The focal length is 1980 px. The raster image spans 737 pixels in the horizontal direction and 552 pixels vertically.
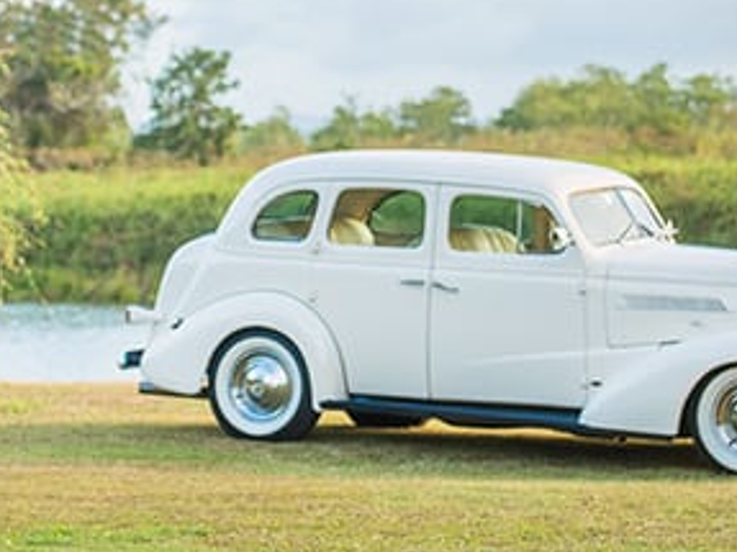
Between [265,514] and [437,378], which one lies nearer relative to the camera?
[265,514]

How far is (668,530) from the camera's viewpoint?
9.73m

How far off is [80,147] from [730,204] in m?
16.4

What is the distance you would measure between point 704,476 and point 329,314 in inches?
111

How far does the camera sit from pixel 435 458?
13.4m

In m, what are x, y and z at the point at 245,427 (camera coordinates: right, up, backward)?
(-0.87, -1.07, -13.92)

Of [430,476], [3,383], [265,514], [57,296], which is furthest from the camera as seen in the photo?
[57,296]

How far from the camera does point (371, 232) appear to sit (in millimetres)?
13903

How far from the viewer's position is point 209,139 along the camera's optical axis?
1825 inches

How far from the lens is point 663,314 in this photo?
501 inches

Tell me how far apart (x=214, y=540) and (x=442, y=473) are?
3.39m

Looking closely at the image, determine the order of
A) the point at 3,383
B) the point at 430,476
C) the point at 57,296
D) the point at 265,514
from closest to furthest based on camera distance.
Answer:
the point at 265,514 → the point at 430,476 → the point at 3,383 → the point at 57,296

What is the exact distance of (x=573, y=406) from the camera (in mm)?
12990

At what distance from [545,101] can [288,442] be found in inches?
1414

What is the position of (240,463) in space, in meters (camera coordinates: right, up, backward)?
(-0.83, -1.21, -12.76)

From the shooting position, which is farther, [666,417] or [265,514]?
[666,417]

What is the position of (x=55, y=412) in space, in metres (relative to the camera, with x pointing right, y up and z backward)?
(-2.66, -1.16, -16.65)

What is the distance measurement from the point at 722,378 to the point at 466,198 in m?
2.20

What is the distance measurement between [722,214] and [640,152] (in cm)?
462

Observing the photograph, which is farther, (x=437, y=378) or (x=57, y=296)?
(x=57, y=296)

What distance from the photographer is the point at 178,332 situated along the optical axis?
13944mm

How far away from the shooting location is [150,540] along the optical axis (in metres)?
9.40

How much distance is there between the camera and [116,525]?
9.86 metres
